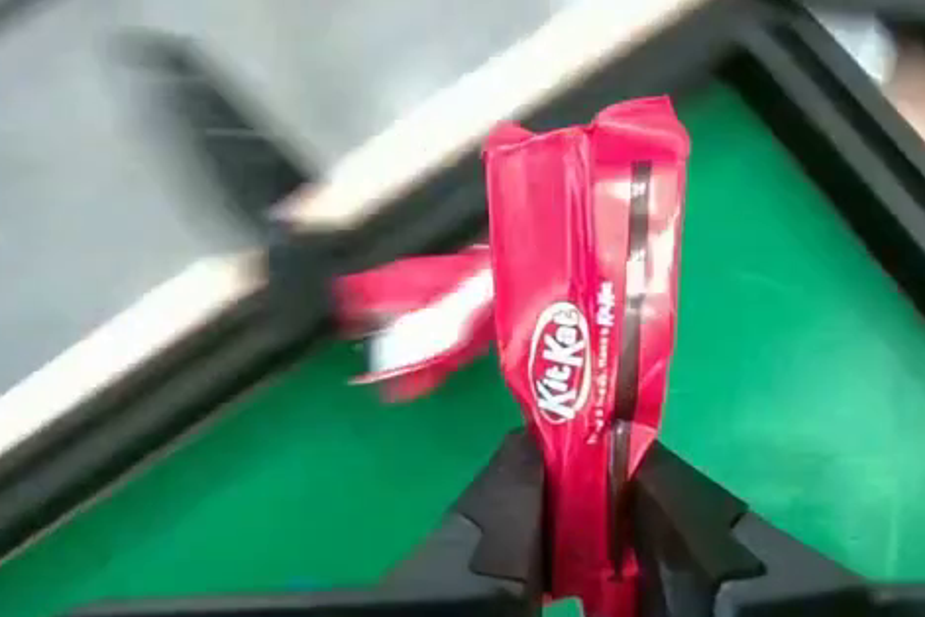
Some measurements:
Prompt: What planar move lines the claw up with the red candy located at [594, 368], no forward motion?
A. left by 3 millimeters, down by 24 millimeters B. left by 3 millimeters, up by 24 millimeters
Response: B

